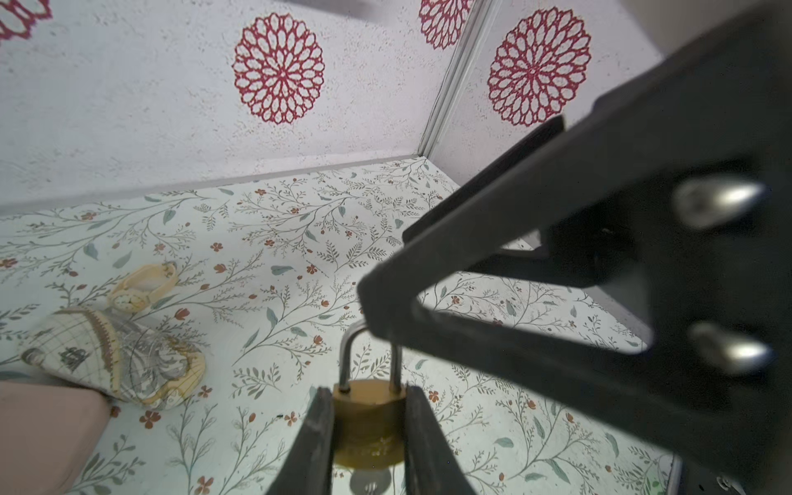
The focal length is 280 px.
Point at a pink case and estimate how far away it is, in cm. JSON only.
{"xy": [53, 420], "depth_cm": 22.2}
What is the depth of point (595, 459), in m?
0.35
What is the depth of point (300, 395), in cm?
31.0
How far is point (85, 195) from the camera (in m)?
0.42
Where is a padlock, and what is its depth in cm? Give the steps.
Location: (367, 401)
Edges: (333, 395), (405, 395)
Span in pixels = 405 - 333 = 72 px
Real span ≈ 2.2 cm
Depth = focal length · real span / span in pixels = 280 · 2.2 / 72 = 8.6 cm
